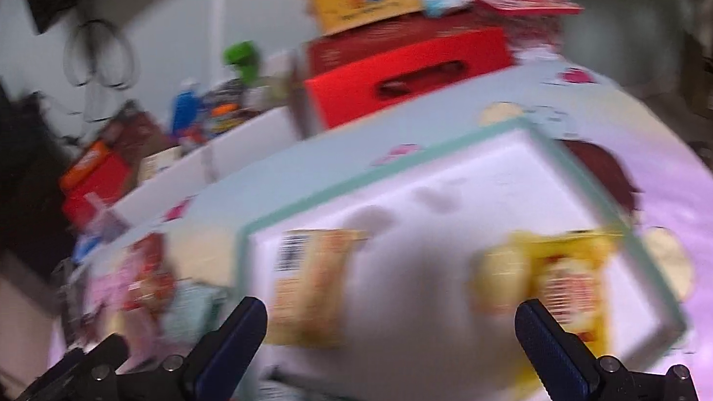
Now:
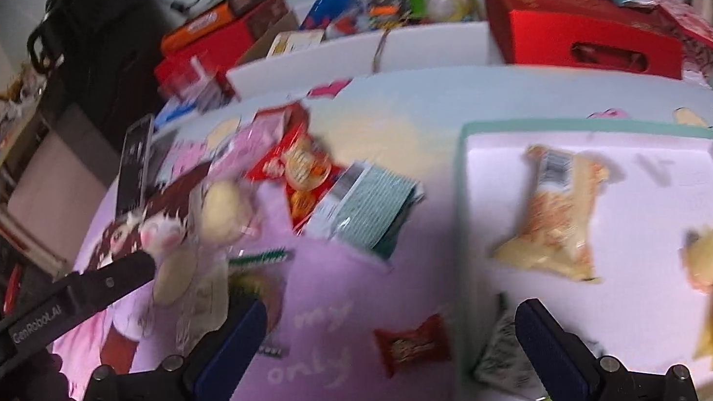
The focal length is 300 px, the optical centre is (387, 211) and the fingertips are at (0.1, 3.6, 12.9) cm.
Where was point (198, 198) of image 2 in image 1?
[103, 329]
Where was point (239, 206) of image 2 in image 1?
[127, 329]
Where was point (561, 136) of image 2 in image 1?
[326, 207]
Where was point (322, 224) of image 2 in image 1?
[168, 334]
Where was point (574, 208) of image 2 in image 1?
[301, 286]
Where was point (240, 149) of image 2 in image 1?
[119, 285]
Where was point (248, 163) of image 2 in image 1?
[126, 295]
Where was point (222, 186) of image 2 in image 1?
[115, 316]
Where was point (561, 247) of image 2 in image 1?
[293, 324]
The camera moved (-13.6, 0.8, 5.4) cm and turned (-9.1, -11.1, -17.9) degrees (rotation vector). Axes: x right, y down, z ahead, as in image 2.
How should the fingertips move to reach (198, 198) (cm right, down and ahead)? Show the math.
Match in image 1: (103, 329)
Lens distortion: too large to triangulate
Estimated depth ~ 22.7 cm
Right of the camera ~ -16.7 cm
Down from the camera ~ -1.2 cm
Offset = (right, down, depth) - fingertips = (-16.7, -1.2, 22.7) - (0.1, 3.6, 12.9) = (-16.8, -4.8, 9.8) cm
If I closed now, would that point be between the fingertips? no
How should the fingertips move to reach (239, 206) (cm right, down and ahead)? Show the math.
Match in image 1: (127, 329)
Lens distortion: too large to triangulate
Estimated depth ~ 23.0 cm
Right of the camera ~ -12.5 cm
Down from the camera ~ -0.4 cm
Offset = (right, down, depth) - fingertips = (-12.5, -0.4, 23.0) - (0.1, 3.6, 12.9) = (-12.6, -4.0, 10.1) cm
If I closed now, would that point be between the fingertips? no
